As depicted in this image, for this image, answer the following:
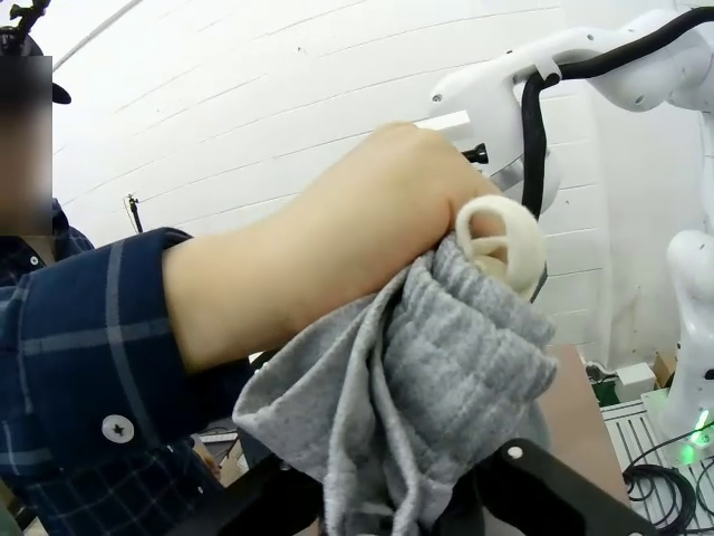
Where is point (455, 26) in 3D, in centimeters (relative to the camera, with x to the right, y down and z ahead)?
(41.6, -102.7, 143.4)

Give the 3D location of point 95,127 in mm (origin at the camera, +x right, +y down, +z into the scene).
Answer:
(-1556, -861, 1947)

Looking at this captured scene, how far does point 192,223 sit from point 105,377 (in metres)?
2.07

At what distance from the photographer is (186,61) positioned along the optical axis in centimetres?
171.6

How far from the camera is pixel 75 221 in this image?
7.318 feet

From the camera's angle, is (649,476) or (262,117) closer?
(649,476)

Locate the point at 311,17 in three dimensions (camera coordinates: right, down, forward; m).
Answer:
(-0.197, -1.134, 1.543)

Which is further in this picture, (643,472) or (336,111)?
(336,111)

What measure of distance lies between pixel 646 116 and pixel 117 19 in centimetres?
270.4

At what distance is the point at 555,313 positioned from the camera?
1711 mm

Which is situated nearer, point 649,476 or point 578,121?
point 649,476

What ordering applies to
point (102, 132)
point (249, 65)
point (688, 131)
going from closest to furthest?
point (688, 131)
point (249, 65)
point (102, 132)

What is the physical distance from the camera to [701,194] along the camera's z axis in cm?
128.0

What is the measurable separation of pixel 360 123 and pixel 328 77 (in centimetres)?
25.6

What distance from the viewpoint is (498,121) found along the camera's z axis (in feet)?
1.01

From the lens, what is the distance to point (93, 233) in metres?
2.22

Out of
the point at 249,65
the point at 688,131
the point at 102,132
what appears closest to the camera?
the point at 688,131

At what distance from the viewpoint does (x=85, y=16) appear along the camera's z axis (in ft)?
5.53

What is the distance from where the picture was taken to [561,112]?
4.627 feet

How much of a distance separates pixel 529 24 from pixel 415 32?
490 mm

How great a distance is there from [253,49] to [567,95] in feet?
4.59

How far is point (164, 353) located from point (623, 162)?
1774mm

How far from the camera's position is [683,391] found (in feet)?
1.80
